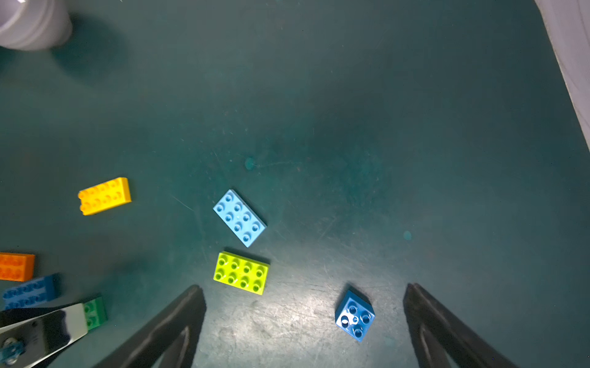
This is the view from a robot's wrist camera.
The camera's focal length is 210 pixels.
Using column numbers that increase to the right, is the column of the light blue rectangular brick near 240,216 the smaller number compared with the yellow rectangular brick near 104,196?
no

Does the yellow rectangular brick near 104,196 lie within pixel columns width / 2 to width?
no

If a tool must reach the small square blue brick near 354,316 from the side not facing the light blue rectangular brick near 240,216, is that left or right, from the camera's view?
right

